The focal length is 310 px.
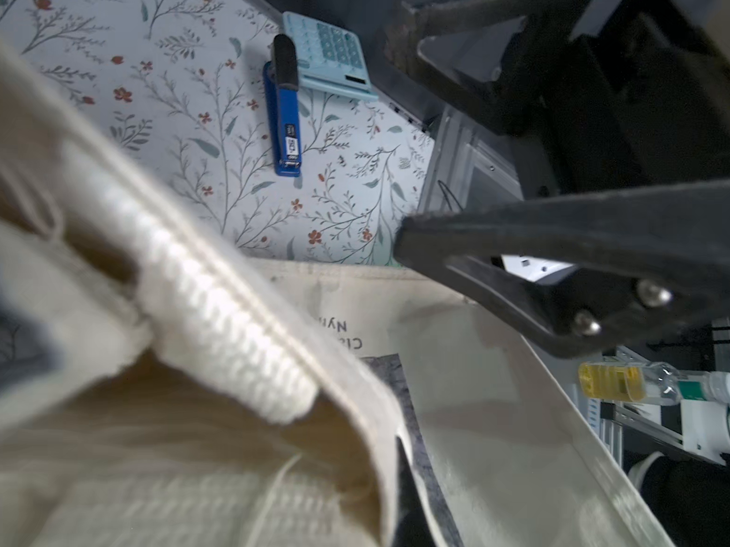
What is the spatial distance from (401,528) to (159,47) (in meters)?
0.509

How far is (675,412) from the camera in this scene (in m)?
0.740

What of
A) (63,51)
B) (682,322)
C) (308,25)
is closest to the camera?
(682,322)

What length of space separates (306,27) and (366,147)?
0.180 m

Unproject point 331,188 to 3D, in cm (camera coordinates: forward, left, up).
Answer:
(45.2, 4.6, 11.4)

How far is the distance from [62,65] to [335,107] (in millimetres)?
306

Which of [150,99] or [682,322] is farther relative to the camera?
[150,99]

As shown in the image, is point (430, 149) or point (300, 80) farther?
point (430, 149)

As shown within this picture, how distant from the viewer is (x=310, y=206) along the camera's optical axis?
0.431m

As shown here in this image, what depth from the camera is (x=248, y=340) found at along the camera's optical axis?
0.054 meters

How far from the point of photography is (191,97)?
1.286 ft

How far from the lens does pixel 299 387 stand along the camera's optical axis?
5.6cm

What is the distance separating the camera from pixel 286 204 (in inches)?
16.45

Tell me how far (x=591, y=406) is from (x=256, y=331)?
764 millimetres

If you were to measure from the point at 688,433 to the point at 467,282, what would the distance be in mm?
1017

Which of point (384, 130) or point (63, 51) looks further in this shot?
point (384, 130)

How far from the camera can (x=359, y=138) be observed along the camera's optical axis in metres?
0.488

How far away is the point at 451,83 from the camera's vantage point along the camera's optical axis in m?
0.124

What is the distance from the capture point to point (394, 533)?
0.193ft

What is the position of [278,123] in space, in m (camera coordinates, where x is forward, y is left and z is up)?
(0.402, 0.108, 0.177)

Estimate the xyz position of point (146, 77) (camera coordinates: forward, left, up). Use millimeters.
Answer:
(375, 251, 212)

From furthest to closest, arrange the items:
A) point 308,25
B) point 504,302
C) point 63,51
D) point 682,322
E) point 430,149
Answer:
point 430,149 → point 308,25 → point 63,51 → point 504,302 → point 682,322

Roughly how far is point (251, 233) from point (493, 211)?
361 mm
